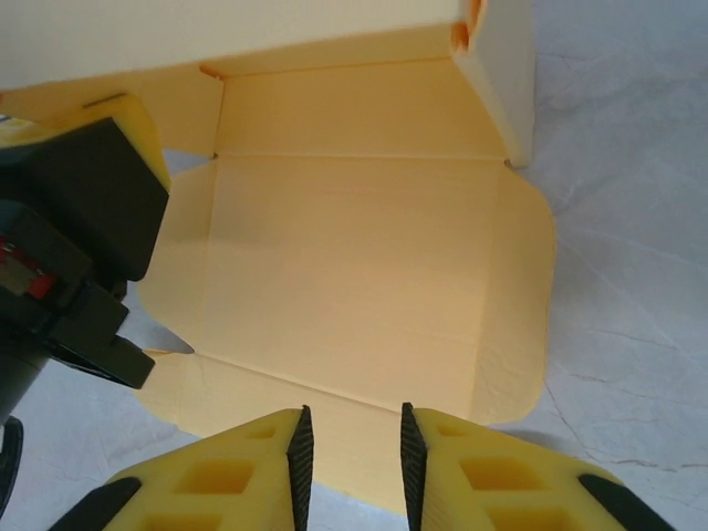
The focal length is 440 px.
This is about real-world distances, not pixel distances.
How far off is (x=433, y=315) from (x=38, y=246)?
5.13 inches

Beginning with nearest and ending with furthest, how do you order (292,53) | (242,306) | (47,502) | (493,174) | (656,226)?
(656,226) < (493,174) < (292,53) < (242,306) < (47,502)

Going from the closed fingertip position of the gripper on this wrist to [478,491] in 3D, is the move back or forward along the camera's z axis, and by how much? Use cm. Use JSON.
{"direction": "back", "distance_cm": 3.4}

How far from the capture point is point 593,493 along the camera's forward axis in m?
0.057

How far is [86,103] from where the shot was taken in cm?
14.2

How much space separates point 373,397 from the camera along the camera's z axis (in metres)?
0.183

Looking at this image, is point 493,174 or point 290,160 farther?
point 290,160

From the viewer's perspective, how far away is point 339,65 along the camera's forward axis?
0.625ft

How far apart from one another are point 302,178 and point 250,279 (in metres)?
0.055

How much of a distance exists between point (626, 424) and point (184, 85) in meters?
0.222

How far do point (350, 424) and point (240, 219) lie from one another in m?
0.110

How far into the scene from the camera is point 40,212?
12.9 centimetres

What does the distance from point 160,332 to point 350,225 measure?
0.420ft

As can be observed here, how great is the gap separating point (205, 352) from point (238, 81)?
13.9 cm

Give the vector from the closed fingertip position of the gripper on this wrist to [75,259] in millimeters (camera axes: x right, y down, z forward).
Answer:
(-74, -37, 21)

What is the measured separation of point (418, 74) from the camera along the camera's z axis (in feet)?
0.573

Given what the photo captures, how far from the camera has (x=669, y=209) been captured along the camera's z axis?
138 mm

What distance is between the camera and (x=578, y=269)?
150mm

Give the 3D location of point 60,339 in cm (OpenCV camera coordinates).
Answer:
(-7.4, 1.8, 11.1)

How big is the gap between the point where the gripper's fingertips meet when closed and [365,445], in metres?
0.100

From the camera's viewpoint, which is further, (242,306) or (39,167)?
(242,306)

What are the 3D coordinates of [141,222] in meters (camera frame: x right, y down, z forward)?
(-0.075, -0.016, 0.157)

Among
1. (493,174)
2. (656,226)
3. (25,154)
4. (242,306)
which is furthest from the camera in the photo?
(242,306)

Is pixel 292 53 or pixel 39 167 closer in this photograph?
pixel 39 167

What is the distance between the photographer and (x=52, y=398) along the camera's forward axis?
0.283m

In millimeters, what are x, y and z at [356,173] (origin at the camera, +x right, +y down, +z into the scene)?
(3, -40, 187)

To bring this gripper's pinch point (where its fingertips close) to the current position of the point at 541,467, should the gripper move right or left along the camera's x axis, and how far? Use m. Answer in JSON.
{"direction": "right", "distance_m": 0.027}
